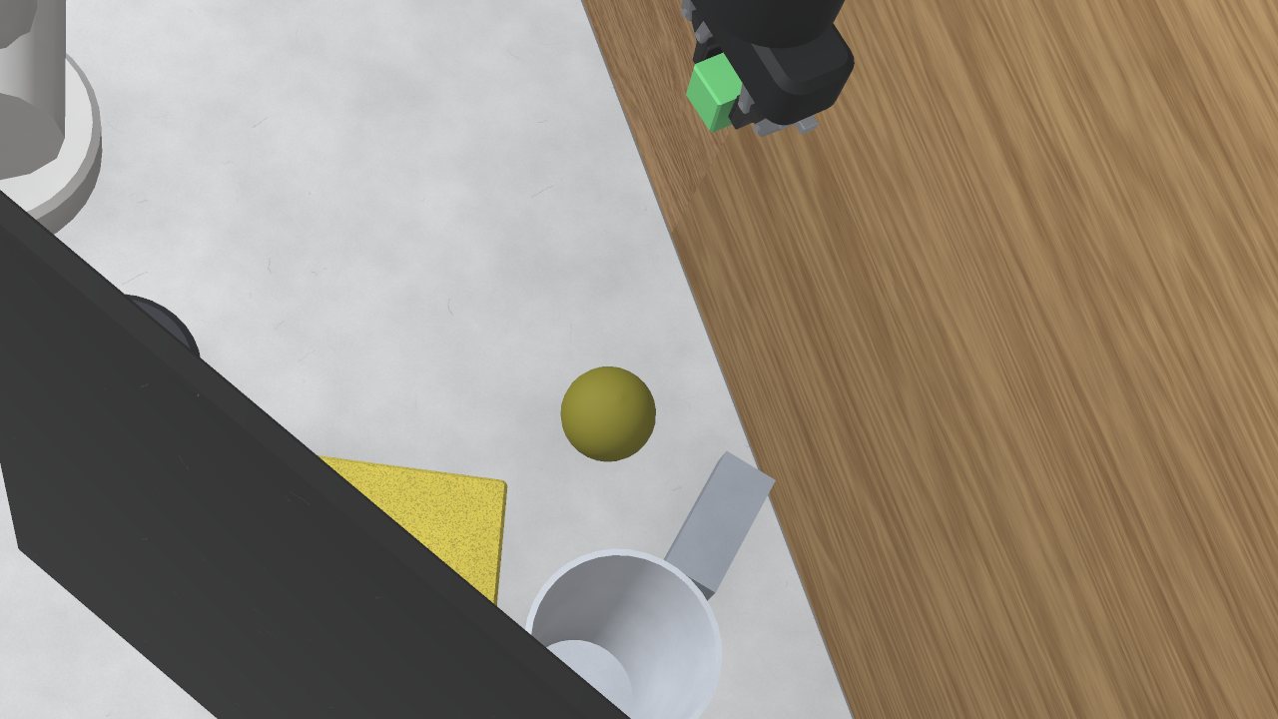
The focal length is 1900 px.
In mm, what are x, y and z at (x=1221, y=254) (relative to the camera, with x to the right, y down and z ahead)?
(358, -65, 1168)

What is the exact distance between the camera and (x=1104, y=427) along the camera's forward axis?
1.333m

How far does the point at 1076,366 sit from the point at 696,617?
0.569 m

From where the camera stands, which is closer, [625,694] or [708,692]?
[708,692]

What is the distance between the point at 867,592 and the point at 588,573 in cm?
93.2

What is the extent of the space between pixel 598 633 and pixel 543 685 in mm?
486

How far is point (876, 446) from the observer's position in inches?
65.99

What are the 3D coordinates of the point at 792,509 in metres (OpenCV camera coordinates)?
(0.152, 0.149, 1.883)

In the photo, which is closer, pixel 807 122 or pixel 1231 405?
pixel 807 122

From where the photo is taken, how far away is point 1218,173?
1153mm

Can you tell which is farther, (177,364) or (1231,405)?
(1231,405)

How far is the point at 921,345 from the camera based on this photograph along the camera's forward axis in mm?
1555

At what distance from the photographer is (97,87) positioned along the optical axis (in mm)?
1003

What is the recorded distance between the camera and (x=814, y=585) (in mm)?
1876

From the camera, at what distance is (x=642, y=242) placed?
1.045m

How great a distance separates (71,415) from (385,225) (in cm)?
47.0

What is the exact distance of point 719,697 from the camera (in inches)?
37.69
